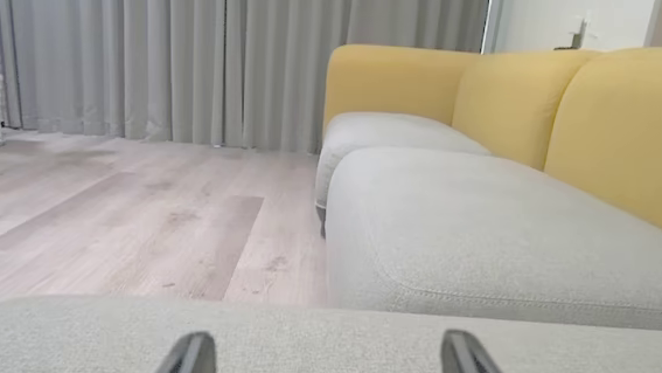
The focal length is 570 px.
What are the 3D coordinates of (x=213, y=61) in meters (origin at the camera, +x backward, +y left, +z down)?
(-3.766, 0.737, -0.762)

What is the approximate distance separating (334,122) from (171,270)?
1186mm

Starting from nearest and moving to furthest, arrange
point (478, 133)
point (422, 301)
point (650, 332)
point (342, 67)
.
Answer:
point (650, 332) < point (422, 301) < point (478, 133) < point (342, 67)

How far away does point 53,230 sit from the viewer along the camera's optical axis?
5.907 ft

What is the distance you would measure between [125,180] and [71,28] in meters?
1.625

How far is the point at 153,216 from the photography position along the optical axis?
2.039 m

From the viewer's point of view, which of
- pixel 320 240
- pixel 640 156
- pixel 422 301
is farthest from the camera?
pixel 320 240

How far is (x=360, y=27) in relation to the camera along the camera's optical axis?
3759 millimetres

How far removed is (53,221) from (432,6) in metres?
2.696

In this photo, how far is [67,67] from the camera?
3.741 meters

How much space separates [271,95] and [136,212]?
1881 millimetres

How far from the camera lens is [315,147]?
3.844m

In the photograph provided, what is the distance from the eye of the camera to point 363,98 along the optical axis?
121.55 inches

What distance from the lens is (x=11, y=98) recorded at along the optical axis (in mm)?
3762

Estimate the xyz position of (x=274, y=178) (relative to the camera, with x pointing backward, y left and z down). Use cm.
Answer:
(-291.1, 28.1, -3.5)

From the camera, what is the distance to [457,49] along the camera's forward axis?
3.794m

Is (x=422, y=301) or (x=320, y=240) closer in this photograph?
(x=422, y=301)

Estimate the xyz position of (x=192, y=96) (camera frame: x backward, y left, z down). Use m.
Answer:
(-3.796, 0.885, -0.558)

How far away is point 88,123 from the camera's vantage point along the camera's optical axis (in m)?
3.811

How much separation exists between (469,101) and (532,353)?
90.57 inches

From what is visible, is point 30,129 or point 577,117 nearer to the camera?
point 577,117

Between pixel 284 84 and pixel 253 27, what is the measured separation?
1.235 feet
